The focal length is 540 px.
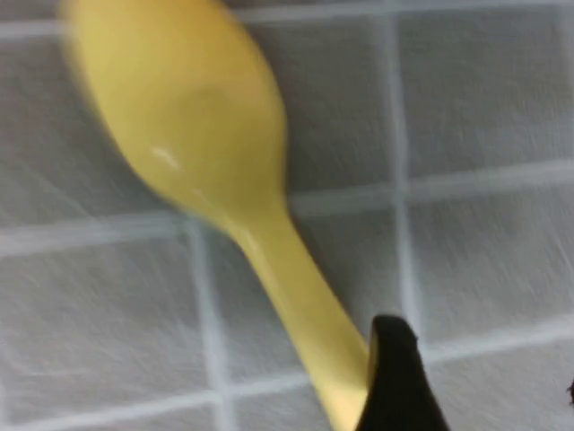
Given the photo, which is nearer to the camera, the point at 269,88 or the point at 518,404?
the point at 269,88

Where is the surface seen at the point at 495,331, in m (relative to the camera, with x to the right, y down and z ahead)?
(0.059, 0.030, 0.152)

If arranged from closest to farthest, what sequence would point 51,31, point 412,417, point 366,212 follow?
point 412,417 → point 51,31 → point 366,212

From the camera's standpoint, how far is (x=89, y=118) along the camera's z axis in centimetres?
12.3

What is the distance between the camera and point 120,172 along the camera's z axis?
126 mm

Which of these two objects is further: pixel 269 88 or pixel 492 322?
pixel 492 322

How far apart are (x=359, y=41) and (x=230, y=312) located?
2.94 inches

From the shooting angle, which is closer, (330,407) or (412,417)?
(412,417)

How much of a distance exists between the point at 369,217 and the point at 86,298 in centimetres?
7.2

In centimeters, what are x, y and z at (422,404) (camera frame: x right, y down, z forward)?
(2.0, 2.6, 8.0)

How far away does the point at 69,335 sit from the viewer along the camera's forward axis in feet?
0.412

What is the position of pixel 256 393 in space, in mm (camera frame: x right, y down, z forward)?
(-7, 44, 140)

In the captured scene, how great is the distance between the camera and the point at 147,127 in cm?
11.8

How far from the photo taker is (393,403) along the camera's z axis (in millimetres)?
80

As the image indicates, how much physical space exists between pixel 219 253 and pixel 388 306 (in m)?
0.048

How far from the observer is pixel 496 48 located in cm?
14.3

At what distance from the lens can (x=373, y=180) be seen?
14.1 cm

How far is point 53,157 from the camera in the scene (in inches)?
4.74

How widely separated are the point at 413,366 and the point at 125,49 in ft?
0.280

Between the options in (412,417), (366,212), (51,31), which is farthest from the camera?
(366,212)

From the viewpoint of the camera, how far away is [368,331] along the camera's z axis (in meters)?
0.146

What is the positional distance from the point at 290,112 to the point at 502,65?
0.059 meters
